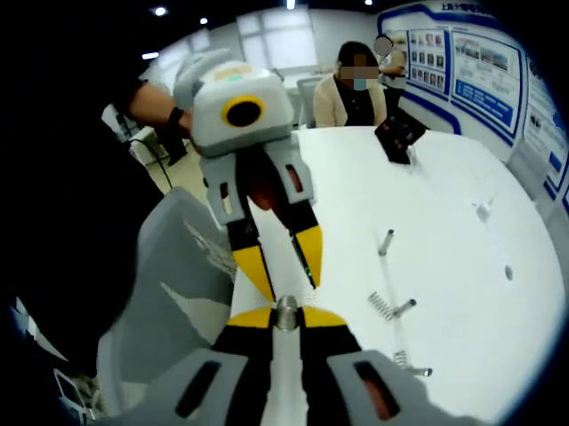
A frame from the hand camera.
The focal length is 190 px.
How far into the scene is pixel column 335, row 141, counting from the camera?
57.7 cm
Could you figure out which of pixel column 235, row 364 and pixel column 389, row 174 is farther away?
pixel column 389, row 174
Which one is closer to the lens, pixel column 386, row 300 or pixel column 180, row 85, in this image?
pixel column 180, row 85
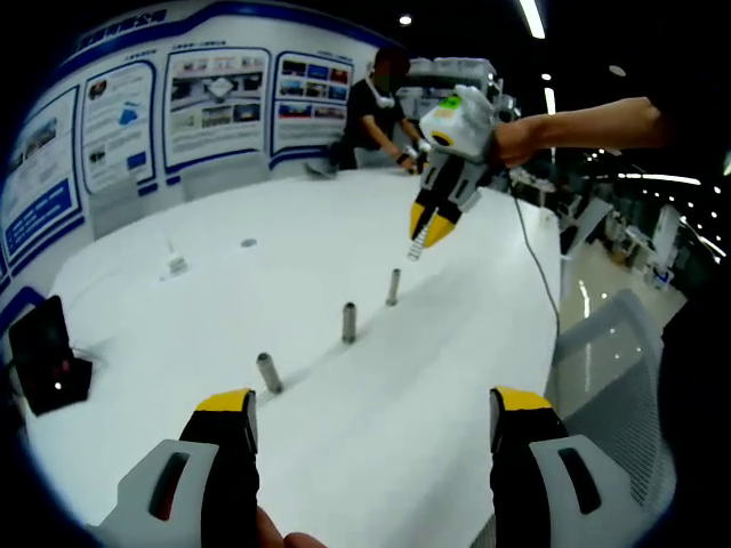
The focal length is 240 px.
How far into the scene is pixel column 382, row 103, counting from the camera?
117.0 cm
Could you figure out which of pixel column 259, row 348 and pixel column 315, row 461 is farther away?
pixel column 259, row 348
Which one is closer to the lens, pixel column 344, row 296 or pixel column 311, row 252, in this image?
pixel column 344, row 296
